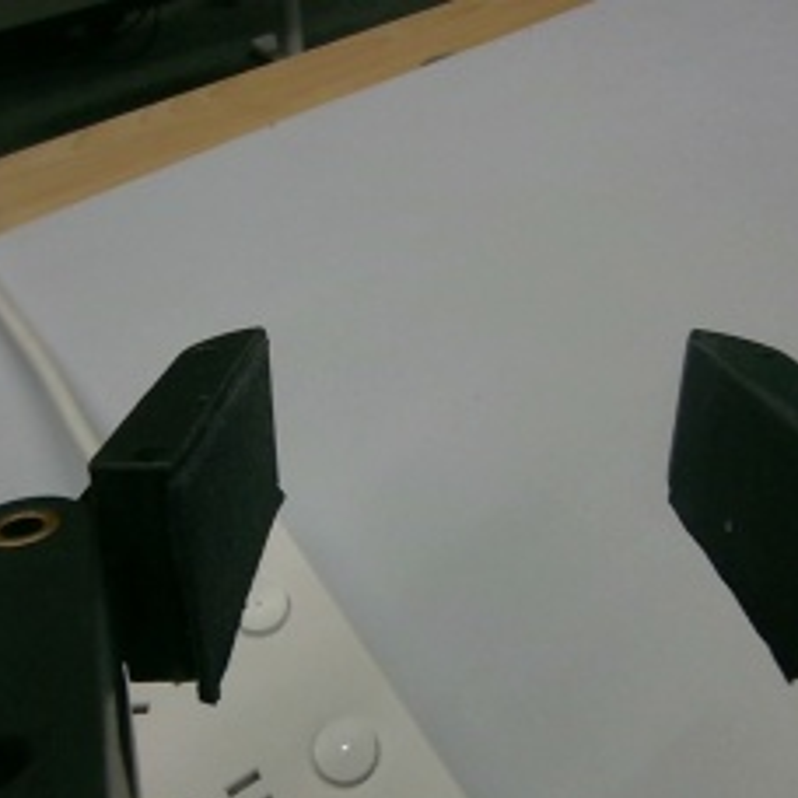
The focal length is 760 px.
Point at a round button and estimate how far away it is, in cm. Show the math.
Location: (348, 747)
Edges: (318, 743), (377, 763)
Size in pixels = √((377 - 318)² + (763 - 743)²) = 62 px
True size ≈ 1.4 cm
Depth = focal length × true size / size in pixels = 760 × 1.4 / 62 = 17.2 cm
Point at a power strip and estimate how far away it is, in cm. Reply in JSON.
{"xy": [295, 761], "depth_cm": 16.8}
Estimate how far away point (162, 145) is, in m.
0.42
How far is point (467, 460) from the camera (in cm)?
26.6
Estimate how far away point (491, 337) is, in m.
0.31
